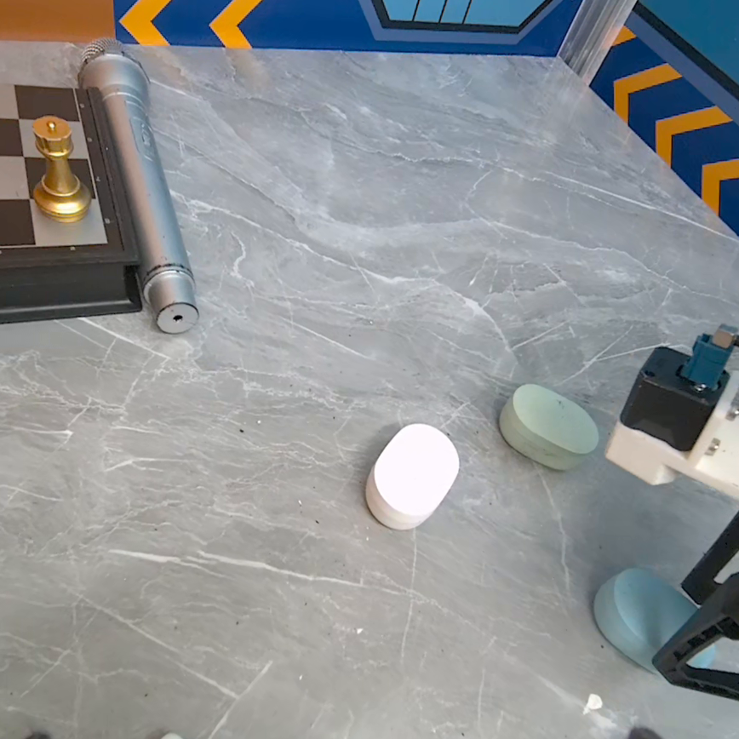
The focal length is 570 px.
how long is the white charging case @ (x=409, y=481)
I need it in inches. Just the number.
2.4

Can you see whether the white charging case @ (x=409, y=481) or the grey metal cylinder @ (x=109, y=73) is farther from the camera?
grey metal cylinder

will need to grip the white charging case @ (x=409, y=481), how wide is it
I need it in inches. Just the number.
1.6

